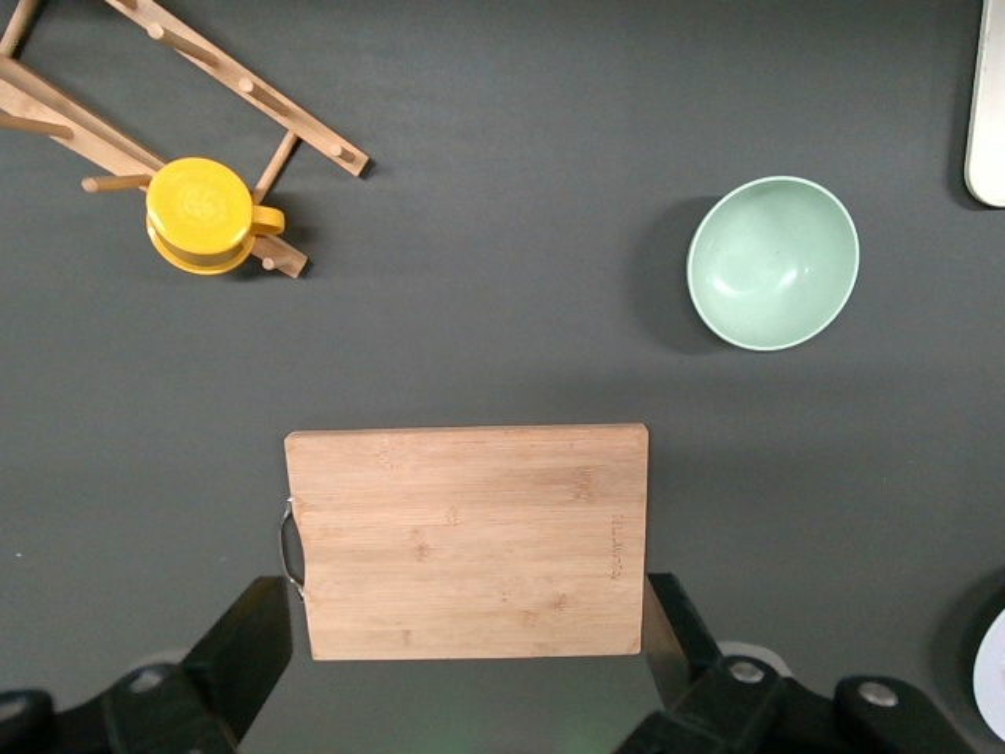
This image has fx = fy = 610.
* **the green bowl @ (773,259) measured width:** 13.1 centimetres
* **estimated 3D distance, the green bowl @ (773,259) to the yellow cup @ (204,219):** 44.5 centimetres
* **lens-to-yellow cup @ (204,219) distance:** 41.6 centimetres
